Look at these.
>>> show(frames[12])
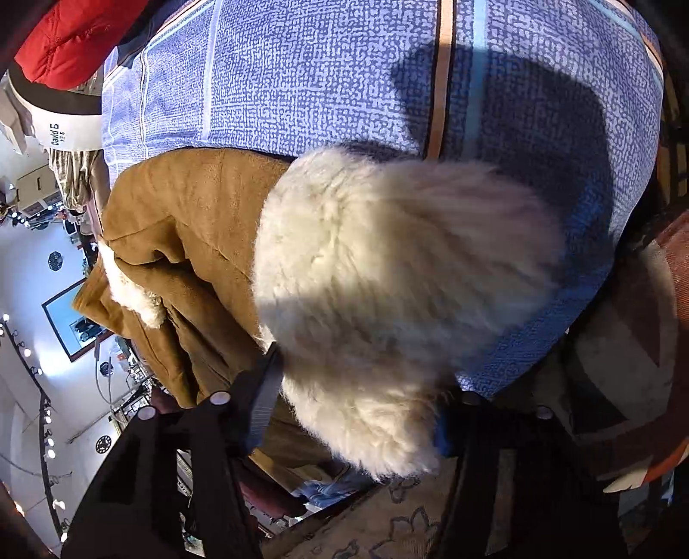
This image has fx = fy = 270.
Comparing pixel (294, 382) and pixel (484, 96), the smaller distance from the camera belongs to pixel (484, 96).
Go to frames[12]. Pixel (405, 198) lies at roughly 82 millimetres from the camera.
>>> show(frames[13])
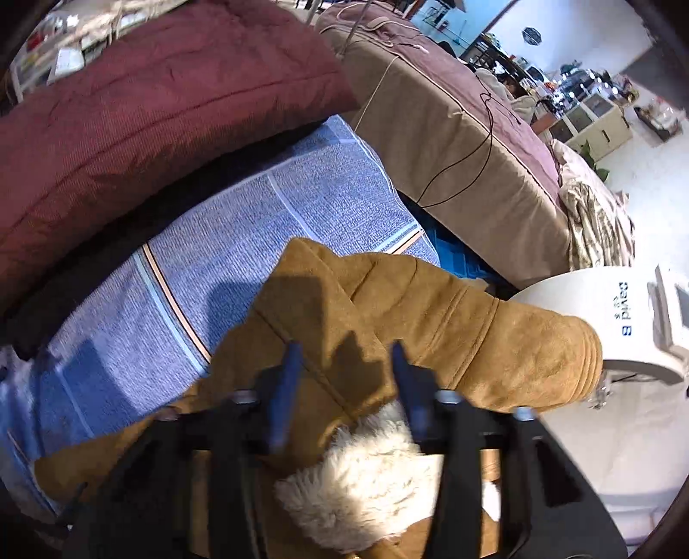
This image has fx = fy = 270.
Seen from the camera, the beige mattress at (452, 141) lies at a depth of 743 millimetres.
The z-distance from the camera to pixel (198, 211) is 230 millimetres.
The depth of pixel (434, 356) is 194 millimetres.
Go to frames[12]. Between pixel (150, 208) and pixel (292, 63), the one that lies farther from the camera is pixel (150, 208).
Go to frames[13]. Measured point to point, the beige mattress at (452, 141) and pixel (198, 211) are 821 millimetres apart.
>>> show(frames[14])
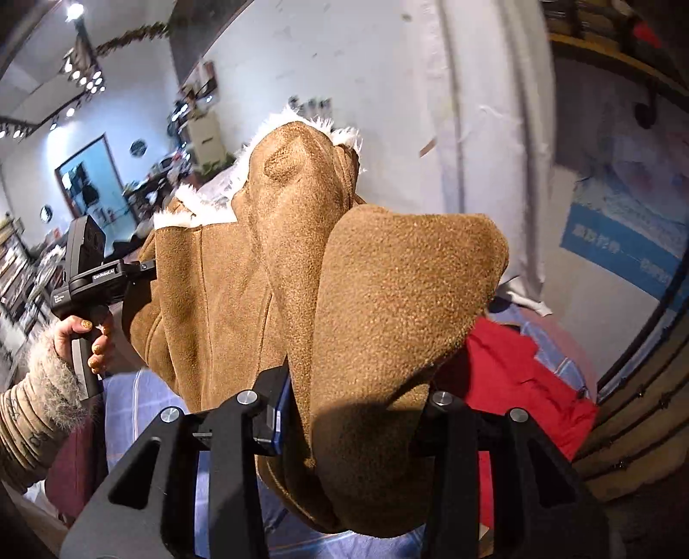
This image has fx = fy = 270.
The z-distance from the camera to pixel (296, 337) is 102 millimetres.
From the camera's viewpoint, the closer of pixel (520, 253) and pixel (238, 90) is pixel (520, 253).
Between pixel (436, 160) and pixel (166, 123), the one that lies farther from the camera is pixel (166, 123).
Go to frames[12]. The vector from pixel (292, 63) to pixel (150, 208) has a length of 204 millimetres.
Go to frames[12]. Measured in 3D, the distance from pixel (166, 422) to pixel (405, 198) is 111 millimetres.
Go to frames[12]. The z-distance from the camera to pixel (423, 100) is 80 millimetres.
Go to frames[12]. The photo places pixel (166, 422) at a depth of 65 millimetres.
